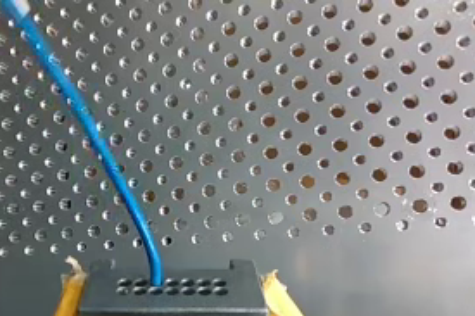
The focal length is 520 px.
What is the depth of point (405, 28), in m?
0.30
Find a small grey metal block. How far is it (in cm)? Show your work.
Location: (204, 311)
Endpoints: (80, 306), (264, 304)
Span in pixels = sqrt((264 - 80)^2 + (306 - 304)^2) = 184 px
Actual span: about 3.9 cm
Distance from the camera = focal length * actual span / span in pixels = 520 * 3.9 / 184 = 11.0 cm
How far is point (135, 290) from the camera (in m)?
0.11
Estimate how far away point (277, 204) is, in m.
0.32
